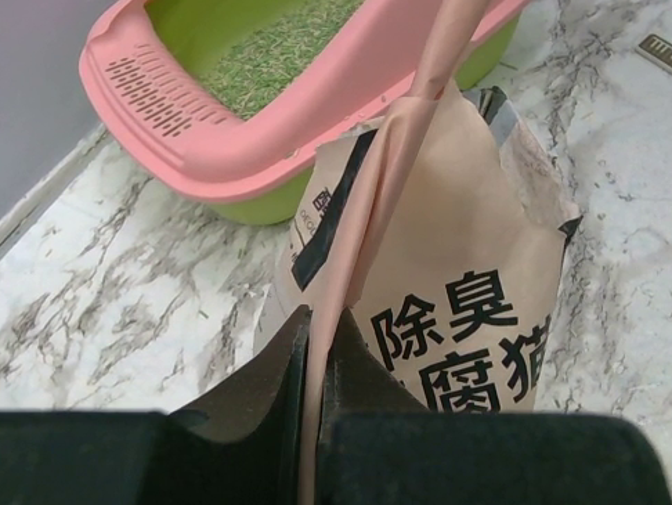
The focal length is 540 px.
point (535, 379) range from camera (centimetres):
18.9
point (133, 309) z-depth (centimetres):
43.0
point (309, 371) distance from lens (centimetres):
9.7
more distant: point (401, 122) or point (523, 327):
point (523, 327)
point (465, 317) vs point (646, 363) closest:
point (465, 317)
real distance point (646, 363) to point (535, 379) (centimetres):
19.1
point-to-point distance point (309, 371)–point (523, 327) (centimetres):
10.7
